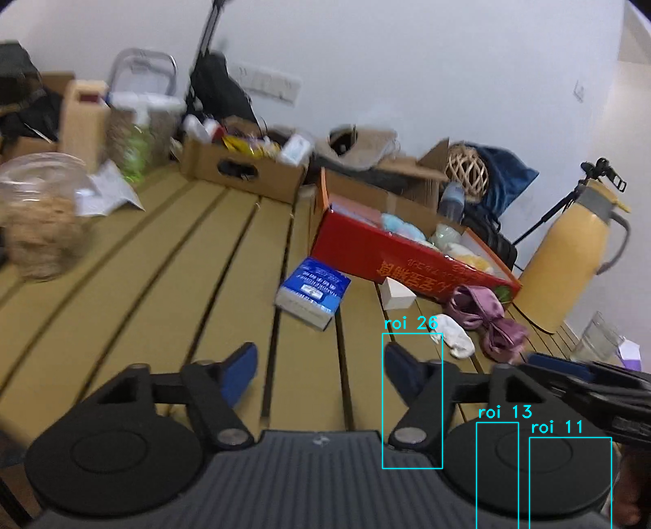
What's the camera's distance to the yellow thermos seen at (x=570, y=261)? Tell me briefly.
Close to 42.2 centimetres.
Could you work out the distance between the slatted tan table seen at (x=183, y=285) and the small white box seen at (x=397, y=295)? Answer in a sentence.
It comes to 22.8 centimetres.
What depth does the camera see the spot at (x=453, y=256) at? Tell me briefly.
Close to 50.0 centimetres.
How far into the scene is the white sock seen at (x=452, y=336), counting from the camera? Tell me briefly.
Around 33.0 centimetres.
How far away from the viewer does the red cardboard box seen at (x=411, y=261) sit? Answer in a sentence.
The depth is 36.5 centimetres.
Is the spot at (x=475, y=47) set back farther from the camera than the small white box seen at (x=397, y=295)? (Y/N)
Y
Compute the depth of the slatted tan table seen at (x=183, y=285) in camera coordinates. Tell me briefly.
25.6 centimetres.
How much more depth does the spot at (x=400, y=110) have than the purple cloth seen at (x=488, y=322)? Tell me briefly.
62.6 centimetres farther.
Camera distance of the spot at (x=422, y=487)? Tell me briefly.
Roughly 4.4 centimetres.
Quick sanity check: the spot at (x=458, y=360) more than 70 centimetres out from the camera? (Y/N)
N
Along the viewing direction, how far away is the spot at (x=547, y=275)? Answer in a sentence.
It's about 46.2 centimetres away.
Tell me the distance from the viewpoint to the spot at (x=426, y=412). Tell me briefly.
About 7.0 centimetres from the camera.
